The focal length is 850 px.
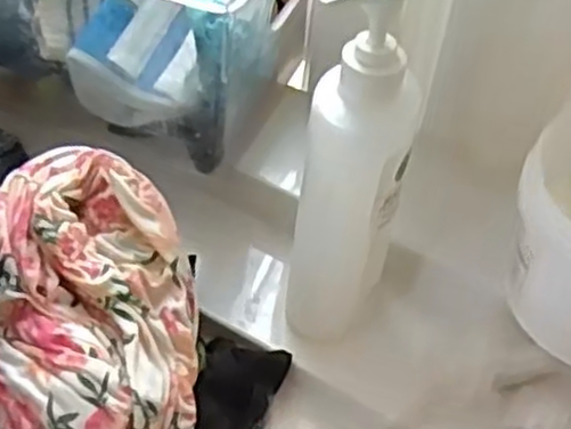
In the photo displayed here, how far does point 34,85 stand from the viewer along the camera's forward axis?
0.59 meters

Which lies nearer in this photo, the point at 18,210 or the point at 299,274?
the point at 18,210

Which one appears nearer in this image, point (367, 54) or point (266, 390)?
point (367, 54)

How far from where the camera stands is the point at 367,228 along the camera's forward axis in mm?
452

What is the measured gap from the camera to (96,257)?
45.1 centimetres

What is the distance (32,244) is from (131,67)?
0.16 metres

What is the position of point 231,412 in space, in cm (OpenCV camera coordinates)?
(-3.0, 11.1, 48.2)

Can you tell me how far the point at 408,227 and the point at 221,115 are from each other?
0.457 ft

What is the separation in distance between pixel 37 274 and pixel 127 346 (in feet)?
0.20

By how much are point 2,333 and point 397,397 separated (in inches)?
8.84

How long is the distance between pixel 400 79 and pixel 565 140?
0.492 ft

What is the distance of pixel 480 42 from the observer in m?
0.52

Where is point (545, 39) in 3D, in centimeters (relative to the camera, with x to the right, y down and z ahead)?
(15.0, -10.2, 49.9)

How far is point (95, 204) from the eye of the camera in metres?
0.48

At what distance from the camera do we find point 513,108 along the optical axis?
53.9 cm

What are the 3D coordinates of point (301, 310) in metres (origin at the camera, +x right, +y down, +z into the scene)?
(0.009, 0.058, 0.517)

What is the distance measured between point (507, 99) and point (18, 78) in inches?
12.91

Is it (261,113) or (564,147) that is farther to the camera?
(261,113)

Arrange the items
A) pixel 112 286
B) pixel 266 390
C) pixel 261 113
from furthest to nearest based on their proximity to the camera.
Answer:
pixel 261 113 > pixel 266 390 > pixel 112 286

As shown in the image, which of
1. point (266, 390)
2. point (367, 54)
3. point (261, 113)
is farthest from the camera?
point (261, 113)

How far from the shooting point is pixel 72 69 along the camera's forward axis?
54.3 cm

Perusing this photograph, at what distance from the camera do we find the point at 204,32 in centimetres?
47.0

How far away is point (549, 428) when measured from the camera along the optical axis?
46.6 centimetres
